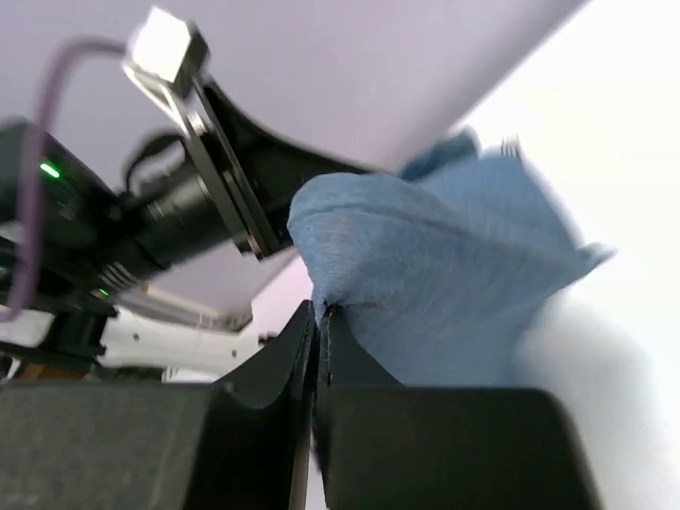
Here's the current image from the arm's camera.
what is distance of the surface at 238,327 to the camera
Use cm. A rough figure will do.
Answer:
About 93cm from the camera.
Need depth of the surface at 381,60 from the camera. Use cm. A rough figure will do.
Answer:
Somewhere near 64cm.
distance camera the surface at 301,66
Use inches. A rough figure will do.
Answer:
Approximately 24in.
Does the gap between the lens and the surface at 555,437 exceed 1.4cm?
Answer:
Yes.
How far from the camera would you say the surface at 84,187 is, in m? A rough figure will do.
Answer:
About 0.23m.
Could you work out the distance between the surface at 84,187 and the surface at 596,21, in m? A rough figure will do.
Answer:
About 0.65m apart.
